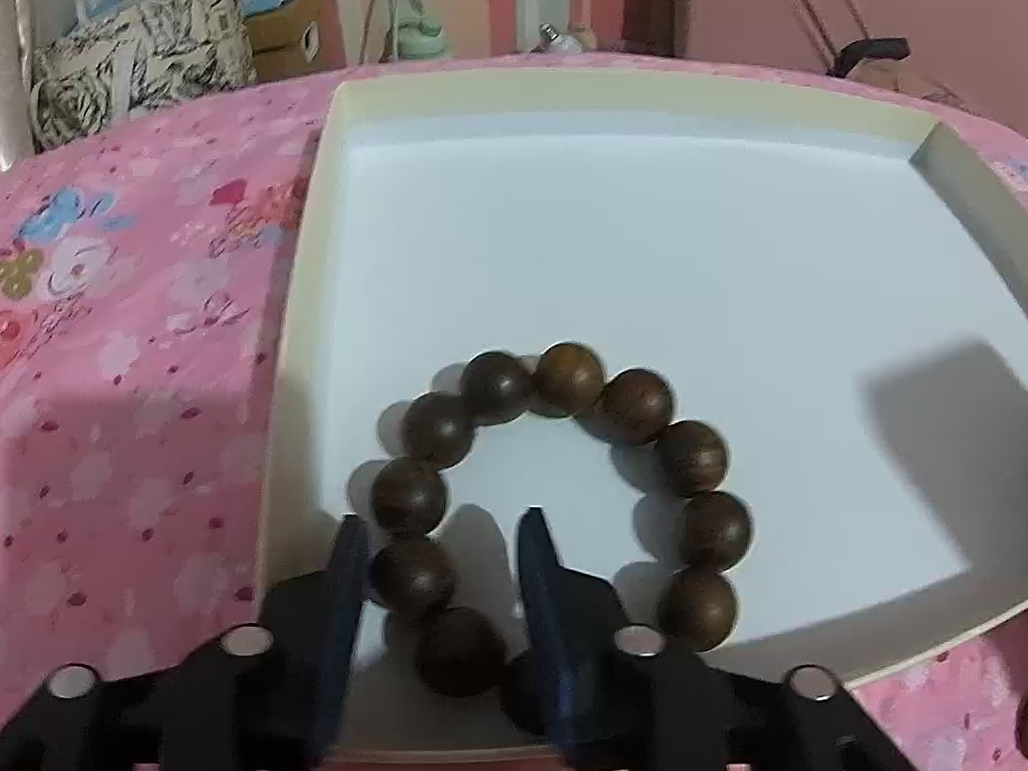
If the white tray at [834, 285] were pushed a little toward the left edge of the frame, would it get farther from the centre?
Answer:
no
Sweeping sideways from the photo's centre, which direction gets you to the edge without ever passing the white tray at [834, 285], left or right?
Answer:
left
